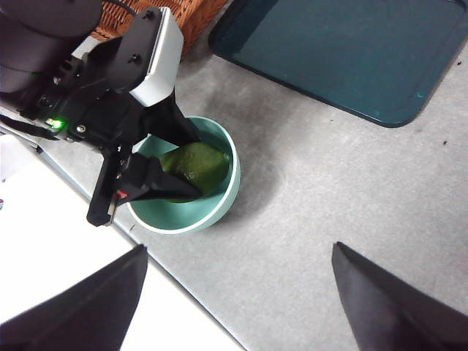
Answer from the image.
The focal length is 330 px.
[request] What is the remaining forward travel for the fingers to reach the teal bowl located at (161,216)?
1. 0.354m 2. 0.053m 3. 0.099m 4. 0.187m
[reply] 4.
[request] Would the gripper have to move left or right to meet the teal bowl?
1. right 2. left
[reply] 2.
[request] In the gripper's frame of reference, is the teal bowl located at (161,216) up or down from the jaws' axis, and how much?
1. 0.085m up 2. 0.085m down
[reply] 2.
